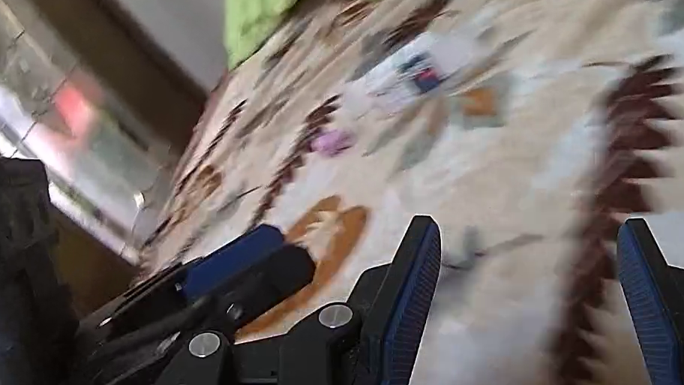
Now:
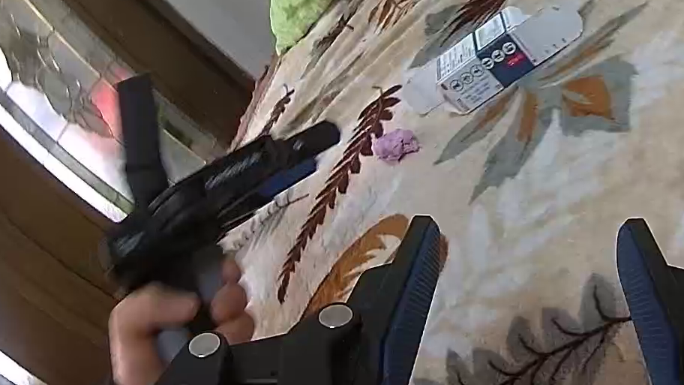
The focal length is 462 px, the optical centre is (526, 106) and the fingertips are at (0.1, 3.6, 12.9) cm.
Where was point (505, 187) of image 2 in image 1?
[414, 170]
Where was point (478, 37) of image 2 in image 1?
[402, 55]
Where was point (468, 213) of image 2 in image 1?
[386, 190]
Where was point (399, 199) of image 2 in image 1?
[334, 184]
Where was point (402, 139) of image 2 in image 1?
[337, 137]
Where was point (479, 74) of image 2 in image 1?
[400, 85]
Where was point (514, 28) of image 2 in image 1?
[431, 48]
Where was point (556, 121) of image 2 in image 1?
[455, 120]
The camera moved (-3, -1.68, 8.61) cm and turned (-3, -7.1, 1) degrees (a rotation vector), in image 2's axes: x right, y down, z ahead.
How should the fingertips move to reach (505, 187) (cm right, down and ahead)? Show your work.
Same point in image 1: (414, 170)
Lens distortion: small
With the camera's turn undone = (414, 170) rotated by (3, 7.1, -1) degrees = (475, 146)
Parallax in y = 146 - 187 = -41 px
Pixels from centre = 146 - 106 = 40 px
Depth = (focal length × move down - pixels from centre × move ahead) / parallax = (462 × (-1.68) - 40 × 8.61) / (-41) = (-776.16 - 344.4) / (-41) = -1120.56 / (-41) = 27.3 cm
Right of the camera = (x - centre x) × depth / focal length = (505 - 526) × 27.3 / 462 = -1.2 cm
Down from the camera = (y - centre y) × depth / focal length = (187 - 106) × 27.3 / 462 = 4.8 cm
Offset = (right, down, depth) - fingertips = (-1.2, 4.8, 27.3) - (0.1, 3.6, 12.9) = (-1.3, 1.2, 14.4) cm
Between the fingers? no
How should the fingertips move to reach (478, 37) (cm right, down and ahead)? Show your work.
Same point in image 1: (402, 55)
Lens distortion: too large to triangulate
Depth by eye ≈ 34.1 cm
Right of the camera = (x - centre x) × depth / focal length = (478 - 526) × 34.1 / 462 = -3.5 cm
Down from the camera = (y - centre y) × depth / focal length = (37 - 106) × 34.1 / 462 = -5.1 cm
Offset = (right, down, depth) - fingertips = (-3.5, -5.1, 34.1) - (0.1, 3.6, 12.9) = (-3.6, -8.7, 21.2) cm
Between the fingers? no
